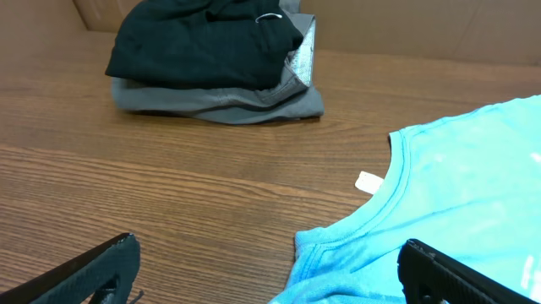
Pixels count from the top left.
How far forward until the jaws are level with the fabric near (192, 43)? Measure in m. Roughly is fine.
0.28 m.
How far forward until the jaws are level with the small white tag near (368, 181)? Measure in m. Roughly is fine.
0.17 m.
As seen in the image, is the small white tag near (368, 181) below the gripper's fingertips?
No.
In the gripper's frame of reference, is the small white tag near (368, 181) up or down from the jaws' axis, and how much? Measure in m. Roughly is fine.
Move the gripper 0.08 m down.
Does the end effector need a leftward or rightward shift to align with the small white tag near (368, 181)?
Should be right.
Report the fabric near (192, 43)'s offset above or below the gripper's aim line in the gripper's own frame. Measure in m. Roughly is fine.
Move the gripper 0.05 m up.
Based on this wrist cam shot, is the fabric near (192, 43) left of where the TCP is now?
yes
